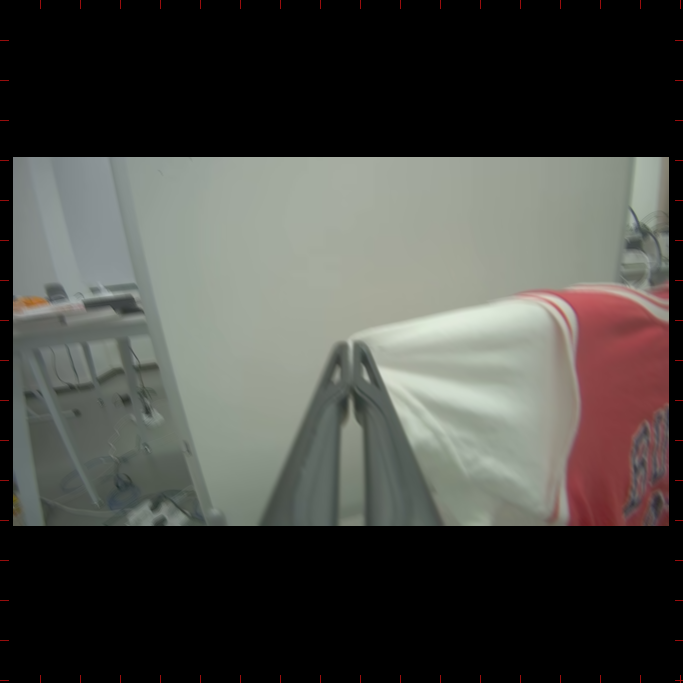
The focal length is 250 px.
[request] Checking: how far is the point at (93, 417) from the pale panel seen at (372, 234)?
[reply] approximately 2271 mm
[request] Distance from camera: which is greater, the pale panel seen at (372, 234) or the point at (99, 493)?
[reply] the point at (99, 493)
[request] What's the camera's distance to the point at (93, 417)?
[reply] approximately 1664 mm
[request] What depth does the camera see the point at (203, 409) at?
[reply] approximately 555 mm
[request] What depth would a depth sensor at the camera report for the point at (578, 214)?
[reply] approximately 594 mm
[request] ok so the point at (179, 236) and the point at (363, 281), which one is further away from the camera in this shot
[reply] the point at (363, 281)
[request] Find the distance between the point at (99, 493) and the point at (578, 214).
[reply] approximately 1940 mm
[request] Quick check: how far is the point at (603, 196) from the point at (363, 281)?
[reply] approximately 663 mm
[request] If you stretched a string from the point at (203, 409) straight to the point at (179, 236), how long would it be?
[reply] approximately 366 mm
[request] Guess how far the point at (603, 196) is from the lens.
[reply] approximately 593 mm
